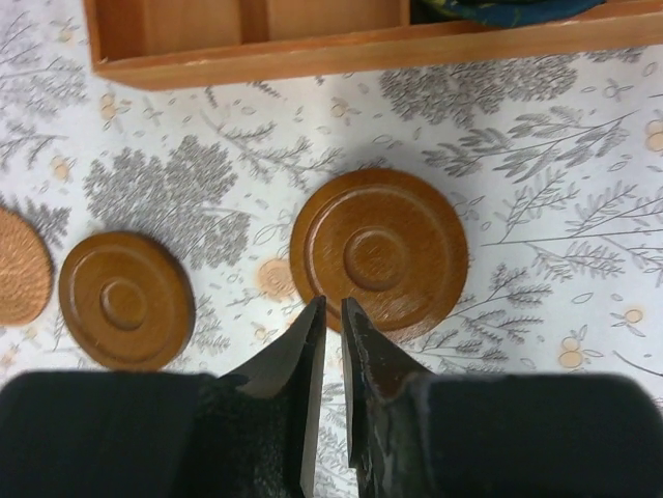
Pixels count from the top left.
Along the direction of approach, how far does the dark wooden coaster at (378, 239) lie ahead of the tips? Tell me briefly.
3 inches.
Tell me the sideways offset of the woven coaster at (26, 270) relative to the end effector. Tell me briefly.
9 inches to the left, more or less.
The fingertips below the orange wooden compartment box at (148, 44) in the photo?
Yes.
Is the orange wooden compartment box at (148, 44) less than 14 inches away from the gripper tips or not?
Yes.
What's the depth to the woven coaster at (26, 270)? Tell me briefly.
Somewhere near 12 inches.
